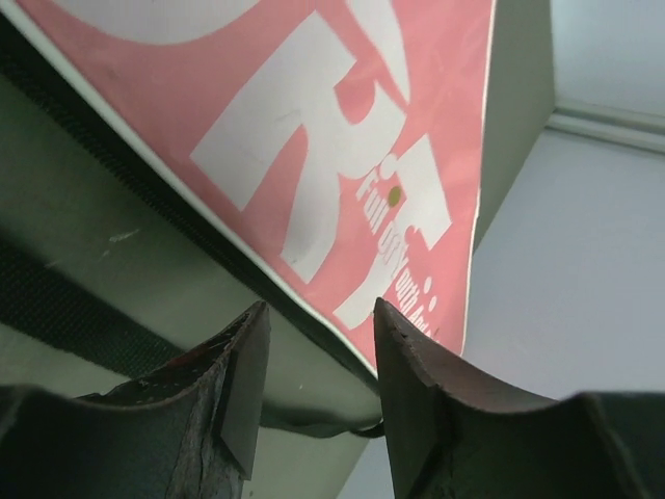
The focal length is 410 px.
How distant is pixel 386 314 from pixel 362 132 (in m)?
0.09

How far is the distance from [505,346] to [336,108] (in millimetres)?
345

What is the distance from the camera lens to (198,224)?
13.9cm

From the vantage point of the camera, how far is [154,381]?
7.8 centimetres

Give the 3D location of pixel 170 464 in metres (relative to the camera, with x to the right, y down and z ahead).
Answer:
(-0.023, 0.030, 0.057)

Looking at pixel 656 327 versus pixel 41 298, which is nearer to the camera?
pixel 41 298

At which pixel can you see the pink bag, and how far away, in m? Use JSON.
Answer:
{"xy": [312, 135], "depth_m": 0.154}

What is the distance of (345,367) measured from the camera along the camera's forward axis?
286mm

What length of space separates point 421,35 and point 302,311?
0.442 feet

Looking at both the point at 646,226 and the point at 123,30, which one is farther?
the point at 646,226

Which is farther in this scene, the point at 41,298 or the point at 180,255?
the point at 180,255

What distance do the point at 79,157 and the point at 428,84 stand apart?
15.5 cm

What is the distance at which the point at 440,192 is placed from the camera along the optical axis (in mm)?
247

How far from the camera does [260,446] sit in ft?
0.81

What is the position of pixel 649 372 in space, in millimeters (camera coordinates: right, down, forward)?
(278, 105, 353)

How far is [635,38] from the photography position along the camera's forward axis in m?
0.33

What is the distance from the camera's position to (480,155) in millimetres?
269

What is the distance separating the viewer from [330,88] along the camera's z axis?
5.95 inches
